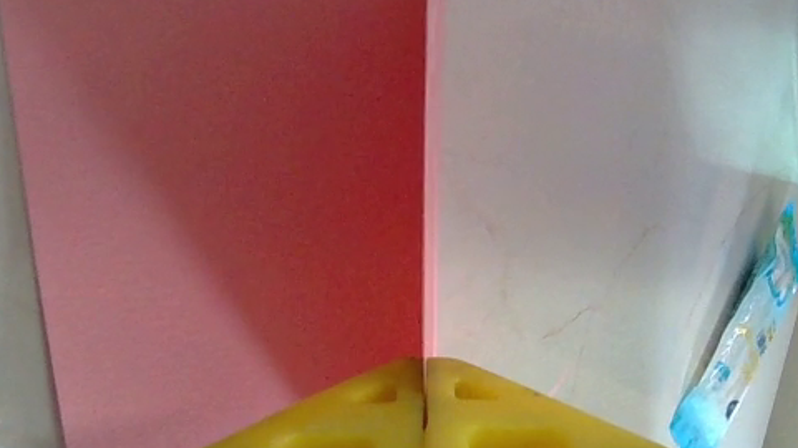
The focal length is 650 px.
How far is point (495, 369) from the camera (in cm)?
21.4
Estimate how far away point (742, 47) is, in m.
0.339
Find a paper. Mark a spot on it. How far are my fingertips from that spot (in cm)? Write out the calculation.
Where the fingertips would meet: pixel (426, 392), depth ≈ 9.4 cm
Paper: pixel (218, 75), depth ≈ 11.9 cm
Ahead = object depth - fingertip depth = 11.9 - 9.4 = 2.5 cm
Right of the fingertips ≈ -3.8 cm
Down from the fingertips ≈ -4.8 cm
Total distance = √(ahead² + right² + down²) = √(2.5² + (-3.8)² + (-4.8)²) = 6.6 cm
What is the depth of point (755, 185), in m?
0.409
